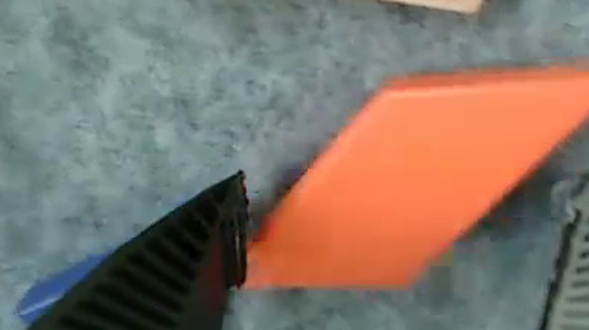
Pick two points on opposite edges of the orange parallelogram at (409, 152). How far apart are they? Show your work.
Real span ≈ 2.7 cm
Endpoints: (365, 104), (474, 223)
Span in the image = sqrt((474 - 365)^2 + (223 - 104)^2) = 161 px
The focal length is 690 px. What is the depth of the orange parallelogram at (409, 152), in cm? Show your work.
Distance from the camera = focal length * real span / span in the image = 690 * 2.7 / 161 = 11.6 cm
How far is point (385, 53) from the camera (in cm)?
11.4
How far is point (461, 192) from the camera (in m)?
0.11
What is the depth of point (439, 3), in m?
0.10
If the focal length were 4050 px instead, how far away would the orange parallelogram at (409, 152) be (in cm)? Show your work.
Distance from the camera = focal length * real span / span in the image = 4050 * 2.7 / 161 = 67.9 cm
